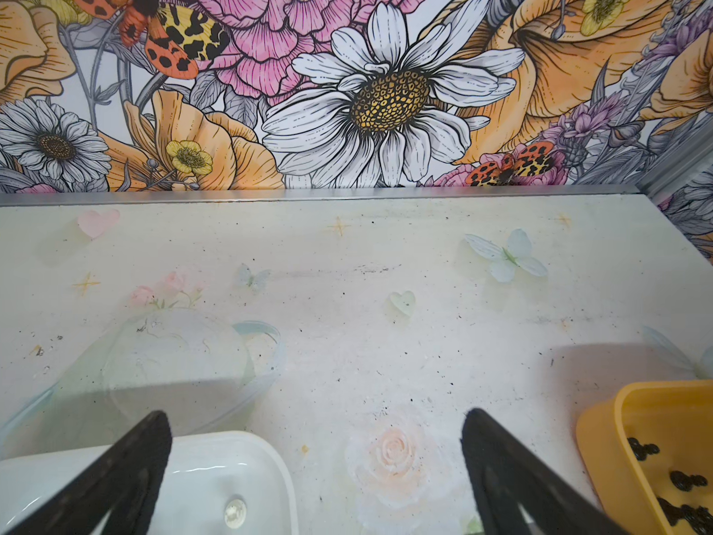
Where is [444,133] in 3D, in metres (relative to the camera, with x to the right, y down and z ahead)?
(0.129, -0.191, 0.470)

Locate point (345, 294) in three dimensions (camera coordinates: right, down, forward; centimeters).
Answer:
(-1.7, 3.2, 38.6)

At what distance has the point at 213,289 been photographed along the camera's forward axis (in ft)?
1.159

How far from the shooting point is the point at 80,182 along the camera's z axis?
0.399 m

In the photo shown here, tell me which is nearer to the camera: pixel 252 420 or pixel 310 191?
pixel 252 420

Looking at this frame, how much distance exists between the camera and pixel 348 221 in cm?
45.4

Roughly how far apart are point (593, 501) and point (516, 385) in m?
0.104

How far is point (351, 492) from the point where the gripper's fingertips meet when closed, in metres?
0.234

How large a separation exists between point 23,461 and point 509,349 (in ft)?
1.526

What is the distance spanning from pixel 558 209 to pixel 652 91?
186 mm

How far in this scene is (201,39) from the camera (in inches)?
11.80

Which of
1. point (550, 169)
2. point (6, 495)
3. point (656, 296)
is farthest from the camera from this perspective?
point (550, 169)

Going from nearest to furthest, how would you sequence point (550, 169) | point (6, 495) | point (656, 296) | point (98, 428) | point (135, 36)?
point (6, 495), point (98, 428), point (135, 36), point (656, 296), point (550, 169)

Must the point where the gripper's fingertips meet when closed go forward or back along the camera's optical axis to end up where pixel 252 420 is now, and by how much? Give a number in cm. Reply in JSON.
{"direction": "forward", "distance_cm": 19.6}

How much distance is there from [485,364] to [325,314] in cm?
19.3

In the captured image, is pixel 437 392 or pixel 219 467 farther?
pixel 437 392

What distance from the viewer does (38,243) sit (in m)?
0.335

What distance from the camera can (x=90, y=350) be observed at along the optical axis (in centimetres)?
28.9

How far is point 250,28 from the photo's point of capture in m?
0.304

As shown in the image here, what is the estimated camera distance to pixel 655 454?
342 mm

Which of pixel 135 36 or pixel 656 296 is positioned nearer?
pixel 135 36

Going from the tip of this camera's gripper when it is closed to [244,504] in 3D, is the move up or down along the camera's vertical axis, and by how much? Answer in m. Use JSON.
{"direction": "down", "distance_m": 0.140}

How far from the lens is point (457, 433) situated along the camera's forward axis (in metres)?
0.328

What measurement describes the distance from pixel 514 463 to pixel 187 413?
301mm

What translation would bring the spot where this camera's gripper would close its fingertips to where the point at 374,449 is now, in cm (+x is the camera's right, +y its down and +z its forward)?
(2.8, 11.7, 20.8)

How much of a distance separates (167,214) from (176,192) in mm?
59

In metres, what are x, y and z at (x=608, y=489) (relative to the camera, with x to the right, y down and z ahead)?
(0.223, 0.186, 0.310)
